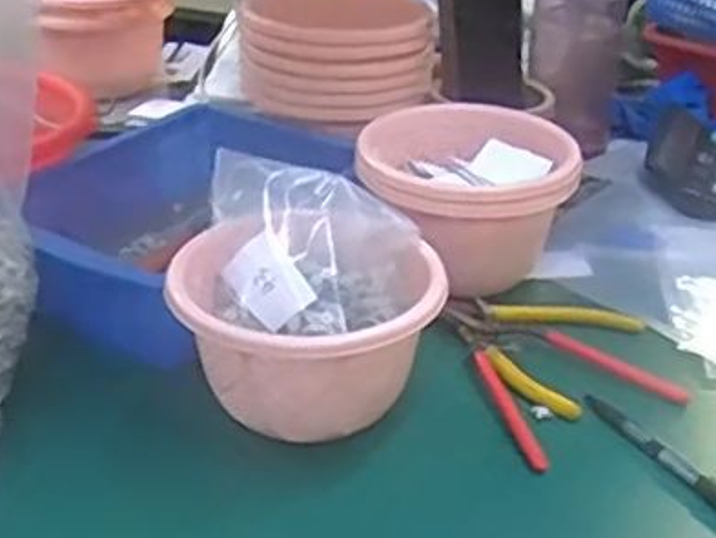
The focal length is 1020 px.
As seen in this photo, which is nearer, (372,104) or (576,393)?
(576,393)

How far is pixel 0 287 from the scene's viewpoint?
1.897ft

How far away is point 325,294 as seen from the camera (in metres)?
0.585

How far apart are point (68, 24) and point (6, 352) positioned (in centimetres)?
48.0

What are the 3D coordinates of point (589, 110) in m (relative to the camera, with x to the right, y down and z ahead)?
(0.205, -0.140, 0.898)

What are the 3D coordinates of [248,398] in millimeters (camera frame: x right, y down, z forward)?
(-59, 70, 558)

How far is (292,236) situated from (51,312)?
0.169 metres

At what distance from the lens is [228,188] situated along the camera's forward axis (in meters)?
0.613

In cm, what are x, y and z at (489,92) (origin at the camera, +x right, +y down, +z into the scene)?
(10.6, -14.2, 82.5)

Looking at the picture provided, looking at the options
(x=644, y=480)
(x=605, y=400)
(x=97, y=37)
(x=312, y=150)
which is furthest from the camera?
(x=97, y=37)

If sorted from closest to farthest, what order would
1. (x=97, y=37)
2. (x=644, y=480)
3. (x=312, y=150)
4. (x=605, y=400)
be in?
(x=644, y=480) < (x=605, y=400) < (x=312, y=150) < (x=97, y=37)

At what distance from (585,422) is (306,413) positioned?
166 mm

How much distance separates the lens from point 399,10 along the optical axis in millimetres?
822

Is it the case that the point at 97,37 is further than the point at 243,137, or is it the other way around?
the point at 97,37

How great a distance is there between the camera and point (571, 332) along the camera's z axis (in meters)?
0.668

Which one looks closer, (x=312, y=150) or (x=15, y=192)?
(x=15, y=192)

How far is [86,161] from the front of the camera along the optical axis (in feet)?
2.468

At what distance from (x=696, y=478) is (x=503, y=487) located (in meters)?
0.105

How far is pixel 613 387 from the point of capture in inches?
24.47

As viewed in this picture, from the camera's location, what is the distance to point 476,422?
0.583 metres

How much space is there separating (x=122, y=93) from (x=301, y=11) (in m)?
0.289

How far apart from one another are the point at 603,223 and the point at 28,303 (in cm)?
43.2

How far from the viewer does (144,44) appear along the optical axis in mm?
1025
